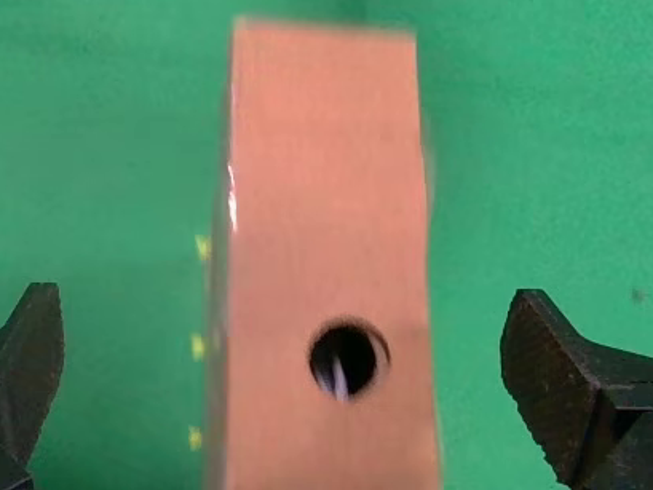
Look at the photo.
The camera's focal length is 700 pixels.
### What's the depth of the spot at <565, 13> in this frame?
51.3 centimeters.

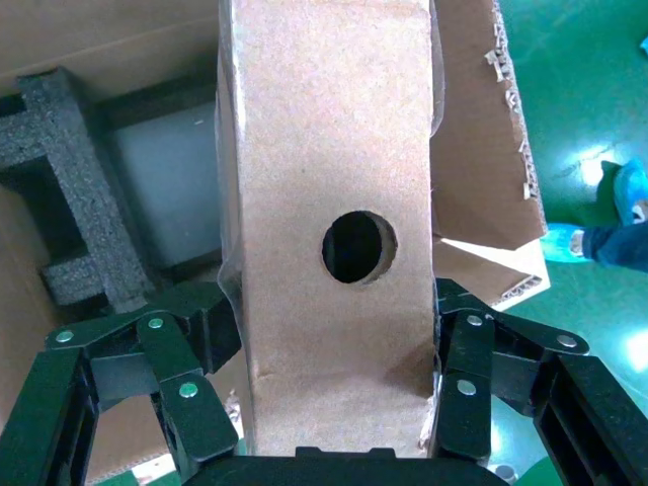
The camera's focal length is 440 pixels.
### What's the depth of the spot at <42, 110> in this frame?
36.7 centimeters.

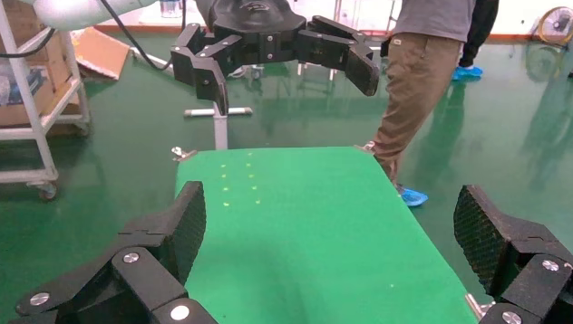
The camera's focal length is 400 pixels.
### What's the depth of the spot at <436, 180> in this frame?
211.0 centimeters.

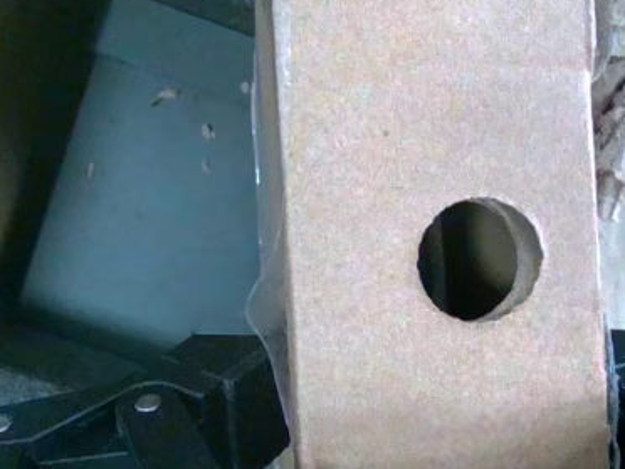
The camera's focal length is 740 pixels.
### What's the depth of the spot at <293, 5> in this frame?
11.1 centimeters.

